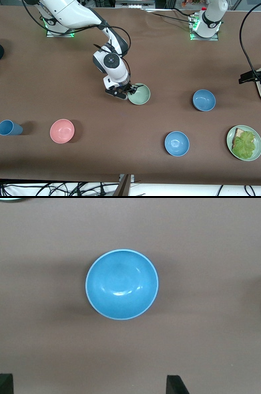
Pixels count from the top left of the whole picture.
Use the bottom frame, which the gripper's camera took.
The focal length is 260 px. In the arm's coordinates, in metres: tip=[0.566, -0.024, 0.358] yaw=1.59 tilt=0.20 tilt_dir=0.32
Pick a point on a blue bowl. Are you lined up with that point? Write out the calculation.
Blue bowl: pixel (121, 285)
Going straight down, the gripper lands at: (91, 266)
Error right in the picture ≈ 0.061 m
Error up in the picture ≈ -0.045 m
Picture right, in the arm's axes = (cos(yaw), sin(yaw)) = (cos(1.59), sin(1.59)) = (-0.019, 1.000)
Picture up, in the arm's axes = (-sin(yaw), cos(yaw)) = (-1.000, -0.019)
Move = error right · picture right + error up · picture up = 0.061 · (-0.019, 1.000) + (-0.045) · (-1.000, -0.019) = (0.044, 0.062) m
Goal = tip + move = (0.566, -0.024) + (0.044, 0.062) = (0.610, 0.038) m
Length of the move = √(0.044² + 0.062²) = 0.076 m
Lined up (within 0.02 m)? 0.076 ≥ 0.02, so no
